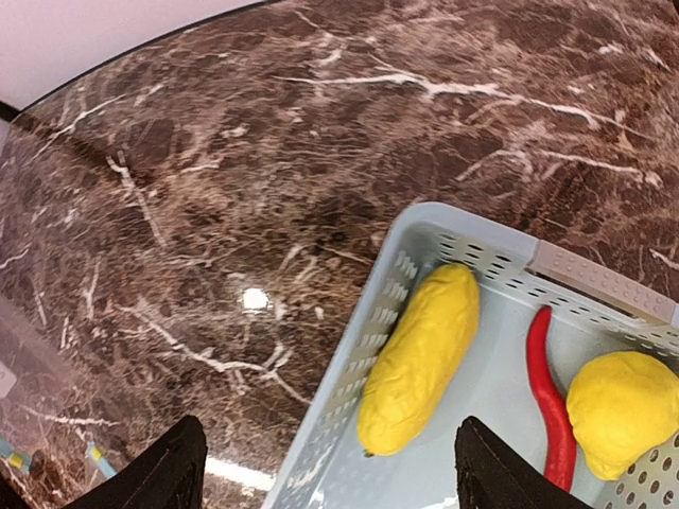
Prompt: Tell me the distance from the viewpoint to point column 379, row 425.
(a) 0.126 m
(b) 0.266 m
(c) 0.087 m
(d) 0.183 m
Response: d

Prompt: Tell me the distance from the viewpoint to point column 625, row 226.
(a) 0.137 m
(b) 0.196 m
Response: b

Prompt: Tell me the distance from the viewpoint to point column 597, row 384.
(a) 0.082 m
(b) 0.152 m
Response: b

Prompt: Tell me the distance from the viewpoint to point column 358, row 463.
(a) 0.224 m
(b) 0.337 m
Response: a

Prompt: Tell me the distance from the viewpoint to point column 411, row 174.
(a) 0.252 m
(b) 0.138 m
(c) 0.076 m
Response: a

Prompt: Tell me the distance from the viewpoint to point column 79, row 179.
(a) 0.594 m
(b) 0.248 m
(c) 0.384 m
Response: c

